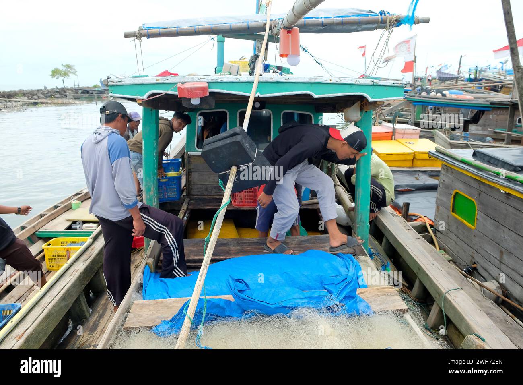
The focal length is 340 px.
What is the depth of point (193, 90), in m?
3.707
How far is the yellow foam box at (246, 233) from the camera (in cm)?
604.7
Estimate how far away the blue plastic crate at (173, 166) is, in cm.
577.3
